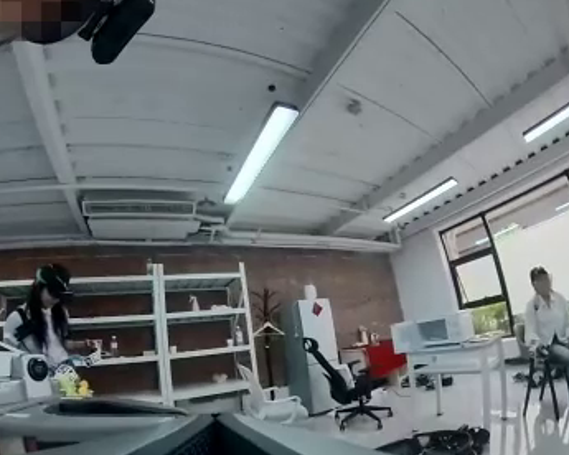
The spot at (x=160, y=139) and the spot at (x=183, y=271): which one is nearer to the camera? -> the spot at (x=160, y=139)
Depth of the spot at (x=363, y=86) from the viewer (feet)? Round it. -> ~7 ft
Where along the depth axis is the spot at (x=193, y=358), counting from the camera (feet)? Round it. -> ~9 ft
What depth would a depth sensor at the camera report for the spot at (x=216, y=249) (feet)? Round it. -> ~12 ft
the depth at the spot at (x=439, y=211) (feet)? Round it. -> ~15 ft
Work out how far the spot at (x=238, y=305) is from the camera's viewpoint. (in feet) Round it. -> ~10 ft
